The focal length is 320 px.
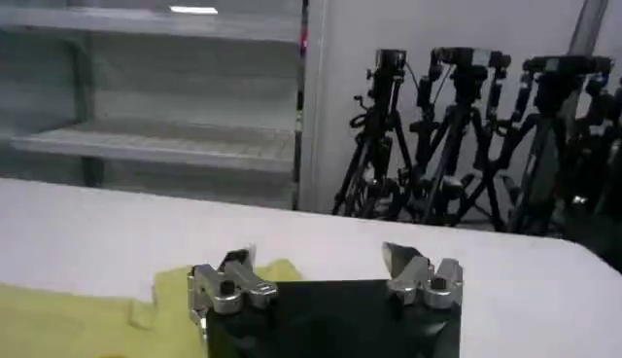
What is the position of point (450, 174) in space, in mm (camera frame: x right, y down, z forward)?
(475, -37, 1126)

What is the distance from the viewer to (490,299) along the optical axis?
0.330 m

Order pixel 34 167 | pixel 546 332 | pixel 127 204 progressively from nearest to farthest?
1. pixel 546 332
2. pixel 127 204
3. pixel 34 167

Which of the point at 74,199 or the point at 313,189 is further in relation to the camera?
the point at 313,189

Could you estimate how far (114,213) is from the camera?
1.489 ft

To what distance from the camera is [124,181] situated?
1.383m

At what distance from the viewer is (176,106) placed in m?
1.301

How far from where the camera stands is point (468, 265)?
15.31 inches

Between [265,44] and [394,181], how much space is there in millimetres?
691

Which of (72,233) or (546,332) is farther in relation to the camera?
(72,233)

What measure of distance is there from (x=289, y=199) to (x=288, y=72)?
19.90 inches

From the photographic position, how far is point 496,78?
1.073 metres

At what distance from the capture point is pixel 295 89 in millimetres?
1241

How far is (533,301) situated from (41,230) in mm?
579

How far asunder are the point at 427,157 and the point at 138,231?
2.939 feet

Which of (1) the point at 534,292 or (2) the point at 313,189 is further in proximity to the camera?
(2) the point at 313,189

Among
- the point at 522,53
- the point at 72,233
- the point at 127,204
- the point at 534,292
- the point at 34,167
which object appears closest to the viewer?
the point at 534,292

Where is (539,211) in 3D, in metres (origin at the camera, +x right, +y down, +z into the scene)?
(0.705, 0.083, 0.998)

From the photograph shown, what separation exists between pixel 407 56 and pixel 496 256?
112.1 centimetres

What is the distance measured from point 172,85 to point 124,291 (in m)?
1.153

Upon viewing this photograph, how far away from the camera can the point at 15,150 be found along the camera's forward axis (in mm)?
1075

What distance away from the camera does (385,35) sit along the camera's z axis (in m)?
1.304

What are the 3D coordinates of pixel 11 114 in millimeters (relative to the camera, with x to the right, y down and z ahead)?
(-973, -226, 1022)
